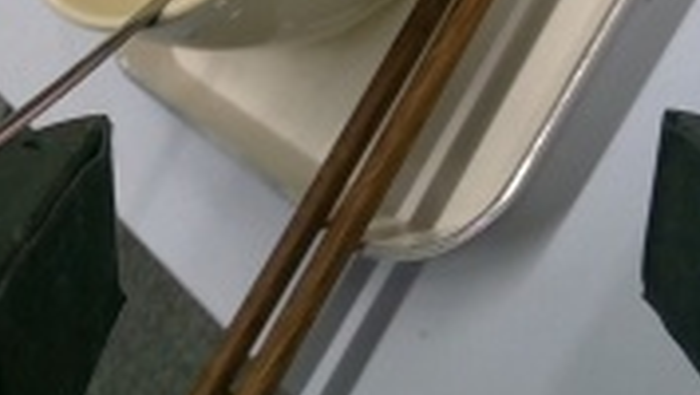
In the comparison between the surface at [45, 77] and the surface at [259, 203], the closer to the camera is the surface at [259, 203].
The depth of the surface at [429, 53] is 177 mm.
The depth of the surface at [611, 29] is 165 mm.
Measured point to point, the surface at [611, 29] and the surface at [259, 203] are 104 mm apart.
